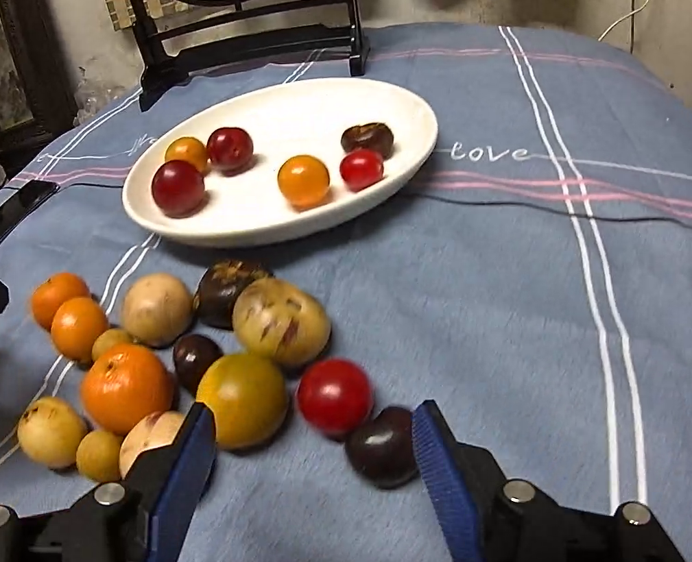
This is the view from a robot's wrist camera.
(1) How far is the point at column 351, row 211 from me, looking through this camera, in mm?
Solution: 245 mm
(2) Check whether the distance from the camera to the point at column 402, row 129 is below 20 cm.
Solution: no
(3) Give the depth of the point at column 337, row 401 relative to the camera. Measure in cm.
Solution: 15.8 cm
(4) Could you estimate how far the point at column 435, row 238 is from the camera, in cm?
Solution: 24.9 cm
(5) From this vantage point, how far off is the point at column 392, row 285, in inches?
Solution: 8.9 in
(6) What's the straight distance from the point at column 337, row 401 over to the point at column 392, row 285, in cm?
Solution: 8.6 cm
